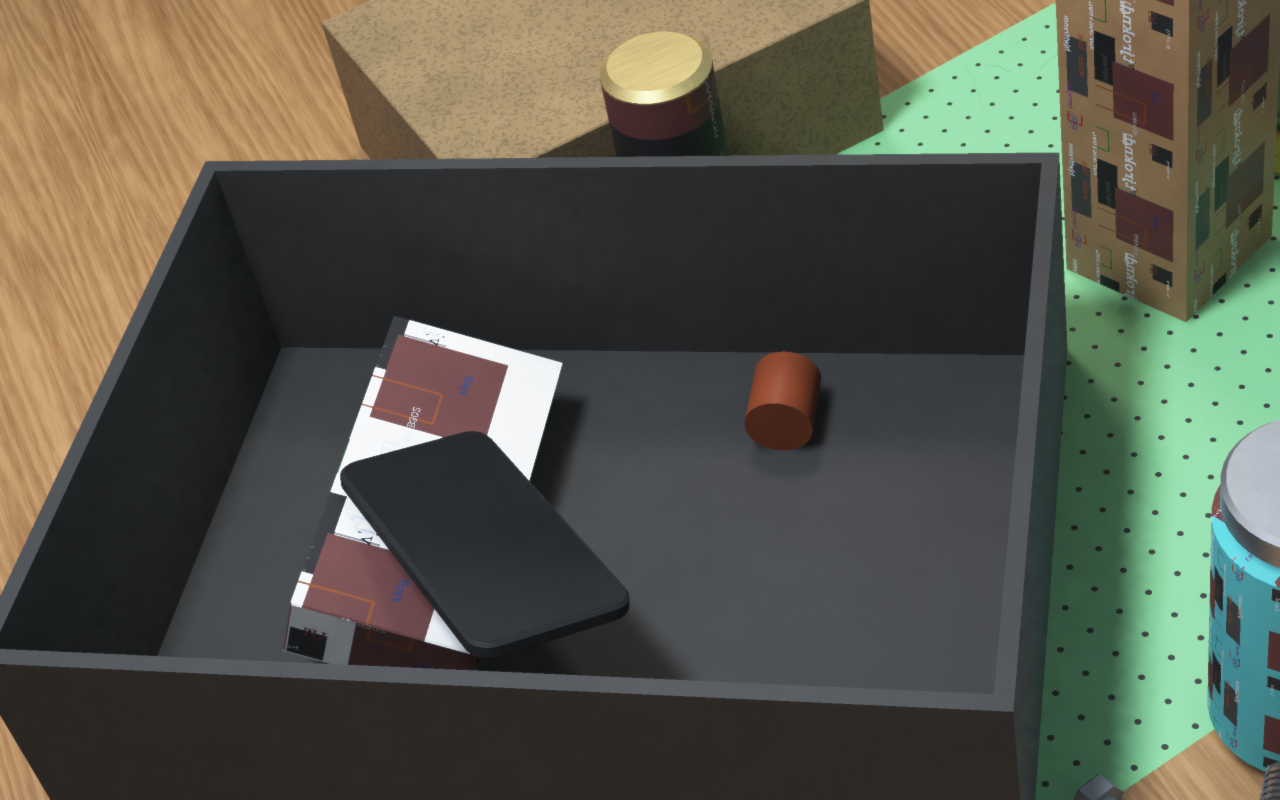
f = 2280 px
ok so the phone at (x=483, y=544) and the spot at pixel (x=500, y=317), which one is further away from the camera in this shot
The spot at pixel (x=500, y=317)
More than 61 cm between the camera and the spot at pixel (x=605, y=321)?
Yep
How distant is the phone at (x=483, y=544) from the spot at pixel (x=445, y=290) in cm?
20 cm
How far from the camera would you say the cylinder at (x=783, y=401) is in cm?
103 cm
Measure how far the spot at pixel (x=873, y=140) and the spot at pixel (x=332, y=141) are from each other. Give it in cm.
31 cm
